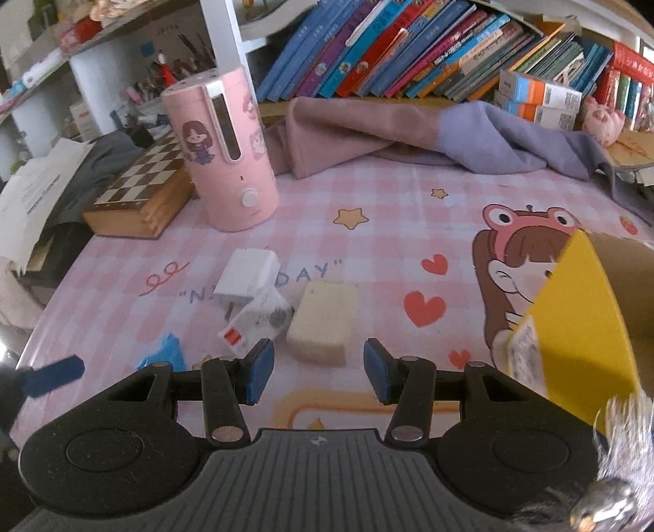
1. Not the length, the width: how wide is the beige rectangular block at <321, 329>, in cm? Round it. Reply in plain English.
From the image, the width of the beige rectangular block at <321, 329> is estimated at 4 centimeters.
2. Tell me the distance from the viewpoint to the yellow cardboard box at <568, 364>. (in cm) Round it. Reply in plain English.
In camera coordinates, the yellow cardboard box at <568, 364> has a depth of 11 centimeters.
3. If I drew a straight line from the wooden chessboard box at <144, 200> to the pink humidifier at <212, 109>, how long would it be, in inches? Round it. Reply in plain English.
The actual distance between the wooden chessboard box at <144, 200> and the pink humidifier at <212, 109> is close to 6 inches.
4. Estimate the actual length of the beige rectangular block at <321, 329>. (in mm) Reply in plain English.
The overall length of the beige rectangular block at <321, 329> works out to 58 millimeters.
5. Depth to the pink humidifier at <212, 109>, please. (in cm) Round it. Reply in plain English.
In camera coordinates, the pink humidifier at <212, 109> has a depth of 22 centimeters.
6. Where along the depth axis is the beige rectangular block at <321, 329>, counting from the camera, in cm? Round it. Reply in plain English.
The estimated depth of the beige rectangular block at <321, 329> from the camera is 20 centimeters.
